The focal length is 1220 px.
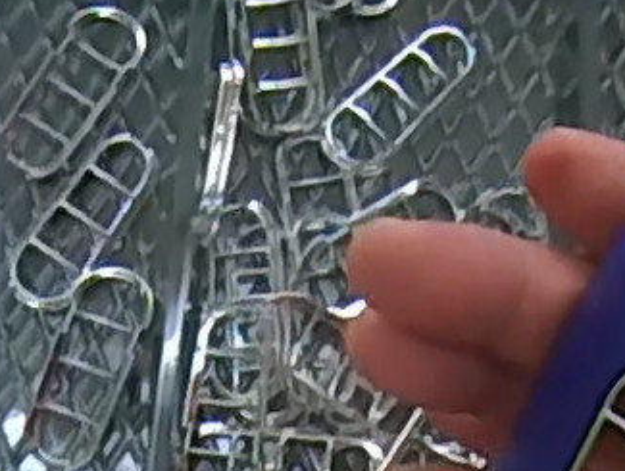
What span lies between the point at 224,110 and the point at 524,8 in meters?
0.10

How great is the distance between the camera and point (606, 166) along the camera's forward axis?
203 millimetres

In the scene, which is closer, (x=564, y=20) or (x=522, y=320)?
(x=522, y=320)

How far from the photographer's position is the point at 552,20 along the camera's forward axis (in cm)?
34.8

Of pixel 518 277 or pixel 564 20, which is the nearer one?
pixel 518 277

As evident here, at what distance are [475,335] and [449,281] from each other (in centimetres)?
1.1

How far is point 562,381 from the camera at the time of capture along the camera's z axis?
0.659 feet

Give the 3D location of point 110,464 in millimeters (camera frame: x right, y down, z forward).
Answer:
(-53, 60, 321)

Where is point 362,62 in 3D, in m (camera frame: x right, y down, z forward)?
(0.014, -0.050, 0.349)

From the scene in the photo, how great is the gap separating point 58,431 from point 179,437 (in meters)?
0.04

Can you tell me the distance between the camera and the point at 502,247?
0.666 ft

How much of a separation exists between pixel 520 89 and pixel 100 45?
0.392 feet

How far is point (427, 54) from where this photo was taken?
0.34 metres

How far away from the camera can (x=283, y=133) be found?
335mm

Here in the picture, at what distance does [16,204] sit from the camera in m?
0.34

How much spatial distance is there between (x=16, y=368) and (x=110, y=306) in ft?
0.10

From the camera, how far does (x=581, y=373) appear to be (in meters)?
0.20

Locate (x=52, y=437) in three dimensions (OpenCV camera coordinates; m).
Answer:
(-0.068, 0.052, 0.319)

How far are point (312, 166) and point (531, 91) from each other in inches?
2.58

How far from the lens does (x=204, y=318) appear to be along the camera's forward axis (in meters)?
0.32
